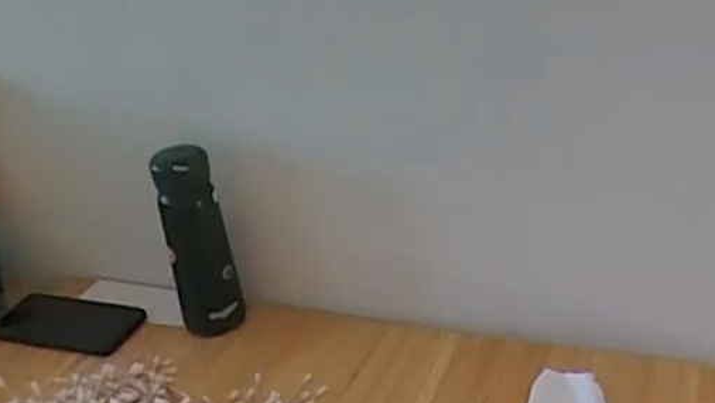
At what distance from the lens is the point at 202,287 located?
782 mm

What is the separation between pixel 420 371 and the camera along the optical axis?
2.258ft

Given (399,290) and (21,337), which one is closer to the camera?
(399,290)

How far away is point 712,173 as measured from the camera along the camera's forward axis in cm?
49.7

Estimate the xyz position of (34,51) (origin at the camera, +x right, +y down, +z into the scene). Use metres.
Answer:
(-0.327, -0.152, 0.822)

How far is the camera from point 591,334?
0.68 meters

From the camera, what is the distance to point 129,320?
0.83 meters

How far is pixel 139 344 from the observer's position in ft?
2.61

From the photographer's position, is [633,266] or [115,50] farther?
[115,50]

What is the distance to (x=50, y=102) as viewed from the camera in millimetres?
851

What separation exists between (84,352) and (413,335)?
33.3 cm

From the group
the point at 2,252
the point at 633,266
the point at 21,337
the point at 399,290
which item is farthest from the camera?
the point at 2,252

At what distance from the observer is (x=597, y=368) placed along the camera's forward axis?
649 millimetres

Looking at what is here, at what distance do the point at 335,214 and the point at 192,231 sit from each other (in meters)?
0.14

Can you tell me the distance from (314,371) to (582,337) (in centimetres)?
24.3

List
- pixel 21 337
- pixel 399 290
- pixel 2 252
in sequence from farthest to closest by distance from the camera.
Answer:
pixel 2 252 → pixel 21 337 → pixel 399 290

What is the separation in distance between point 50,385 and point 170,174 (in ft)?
0.70

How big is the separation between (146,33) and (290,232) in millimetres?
230

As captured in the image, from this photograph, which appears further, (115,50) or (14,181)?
(14,181)

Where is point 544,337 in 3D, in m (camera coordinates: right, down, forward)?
(0.166, 0.120, 0.702)

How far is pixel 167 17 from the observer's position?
0.72 m

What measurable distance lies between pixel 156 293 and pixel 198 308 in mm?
91

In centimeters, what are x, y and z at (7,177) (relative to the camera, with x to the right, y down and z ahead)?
(-39.0, -2.7, 90.5)
